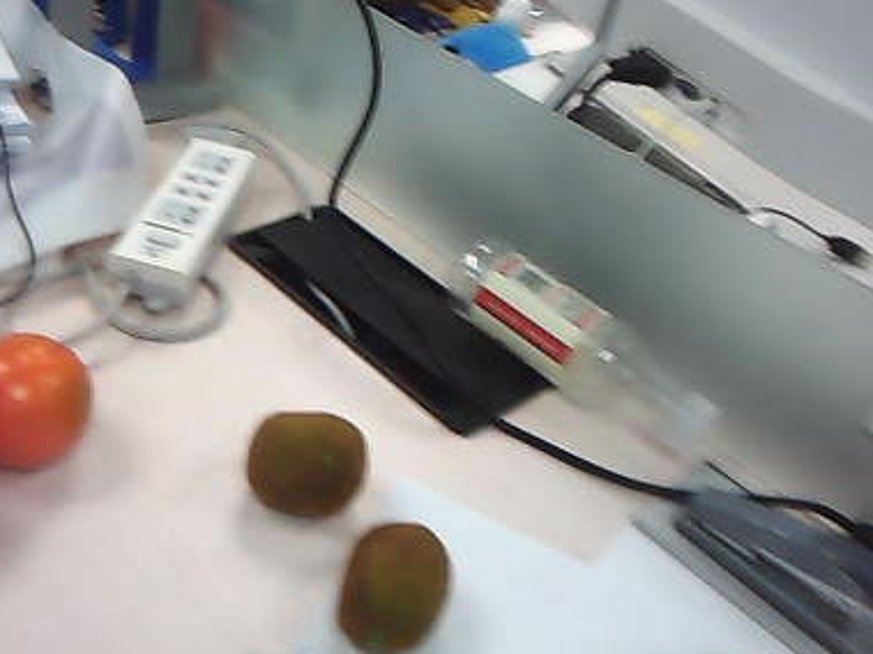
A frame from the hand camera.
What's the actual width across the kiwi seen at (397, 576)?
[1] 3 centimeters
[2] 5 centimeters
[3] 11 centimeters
2
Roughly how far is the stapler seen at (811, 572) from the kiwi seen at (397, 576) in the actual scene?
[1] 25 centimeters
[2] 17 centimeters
1
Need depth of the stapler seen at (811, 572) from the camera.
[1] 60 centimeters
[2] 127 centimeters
1
